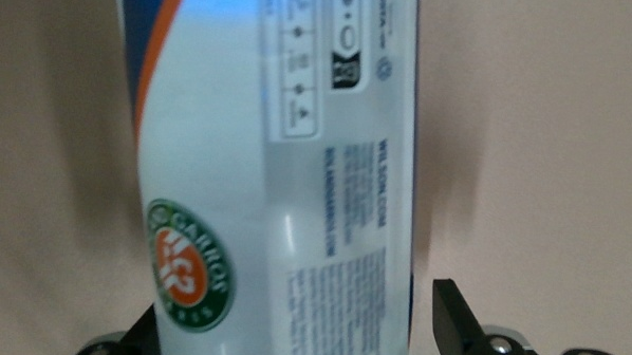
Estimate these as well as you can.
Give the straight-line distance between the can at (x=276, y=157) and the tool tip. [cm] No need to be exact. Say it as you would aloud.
Ten centimetres
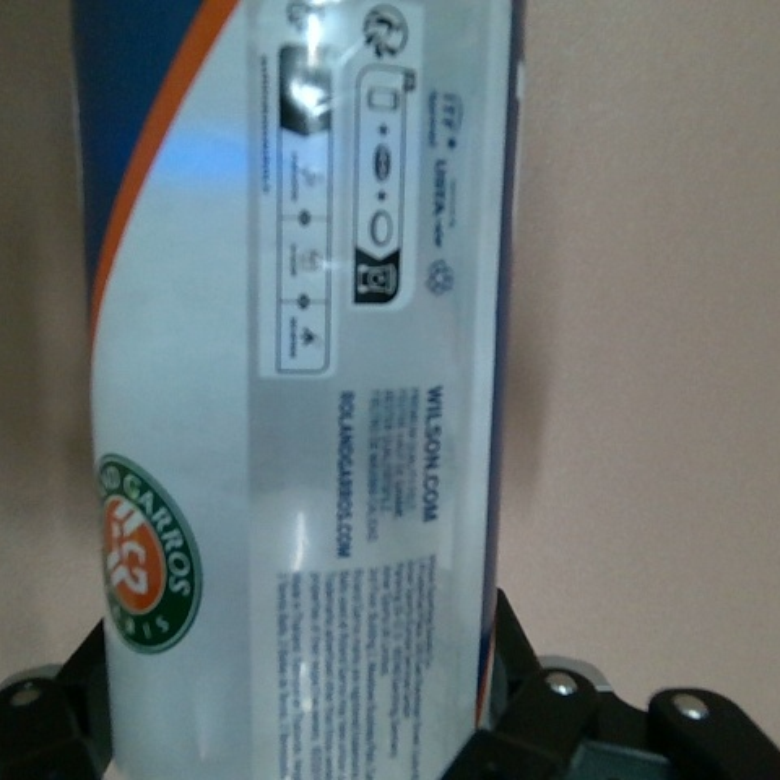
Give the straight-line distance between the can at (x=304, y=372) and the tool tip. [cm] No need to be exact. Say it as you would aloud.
Ten centimetres
